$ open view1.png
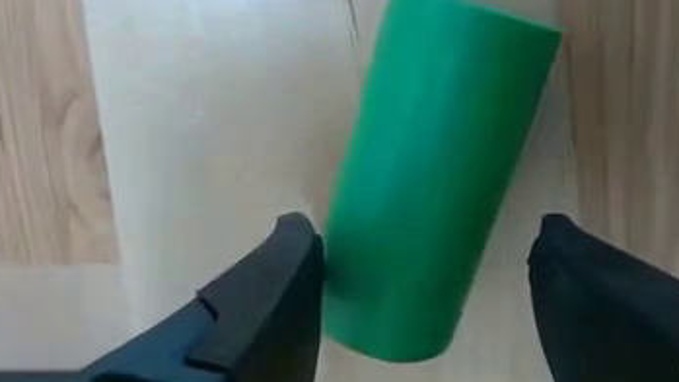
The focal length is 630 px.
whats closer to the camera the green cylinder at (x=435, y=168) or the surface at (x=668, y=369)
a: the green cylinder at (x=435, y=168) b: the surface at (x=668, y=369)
b
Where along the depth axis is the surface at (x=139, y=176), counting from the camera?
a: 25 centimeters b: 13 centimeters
b
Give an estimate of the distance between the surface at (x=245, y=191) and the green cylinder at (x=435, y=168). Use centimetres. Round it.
5 centimeters
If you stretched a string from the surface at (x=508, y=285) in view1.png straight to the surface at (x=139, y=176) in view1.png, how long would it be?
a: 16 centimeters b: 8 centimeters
b
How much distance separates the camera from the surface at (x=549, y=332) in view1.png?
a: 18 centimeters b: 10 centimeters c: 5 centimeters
b
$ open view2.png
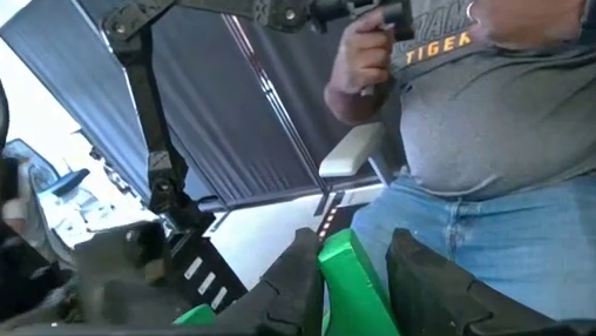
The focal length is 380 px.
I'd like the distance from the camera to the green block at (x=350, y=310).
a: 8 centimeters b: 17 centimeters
a
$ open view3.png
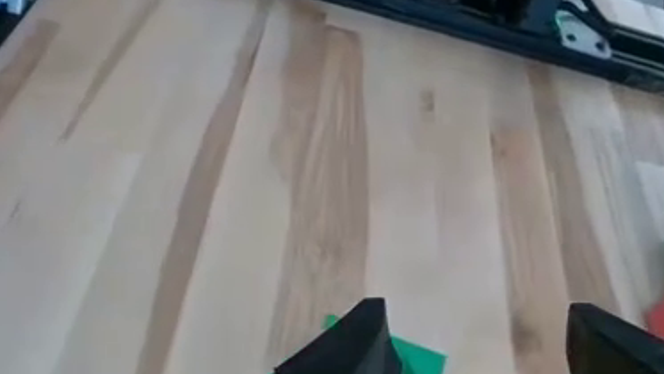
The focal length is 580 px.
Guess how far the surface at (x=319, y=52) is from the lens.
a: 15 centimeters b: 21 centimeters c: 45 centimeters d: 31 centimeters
c
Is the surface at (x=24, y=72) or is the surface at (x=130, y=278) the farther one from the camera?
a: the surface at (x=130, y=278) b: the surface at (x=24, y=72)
b
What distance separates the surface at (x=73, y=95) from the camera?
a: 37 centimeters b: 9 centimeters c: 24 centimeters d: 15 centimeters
a
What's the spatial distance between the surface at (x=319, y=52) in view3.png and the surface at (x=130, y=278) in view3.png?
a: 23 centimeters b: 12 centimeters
a
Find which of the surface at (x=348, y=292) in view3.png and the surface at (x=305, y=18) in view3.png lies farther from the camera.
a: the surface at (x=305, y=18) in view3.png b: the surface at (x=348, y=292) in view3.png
a
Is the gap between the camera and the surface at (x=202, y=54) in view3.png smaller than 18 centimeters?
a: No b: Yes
a
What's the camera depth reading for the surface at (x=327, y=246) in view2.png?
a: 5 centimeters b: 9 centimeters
b
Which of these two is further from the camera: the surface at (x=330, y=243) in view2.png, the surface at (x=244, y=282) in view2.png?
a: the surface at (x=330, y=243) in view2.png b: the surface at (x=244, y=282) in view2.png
b
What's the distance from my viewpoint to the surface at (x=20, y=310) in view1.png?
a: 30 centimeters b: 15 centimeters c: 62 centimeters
b
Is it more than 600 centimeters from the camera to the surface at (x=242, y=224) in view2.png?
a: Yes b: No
b
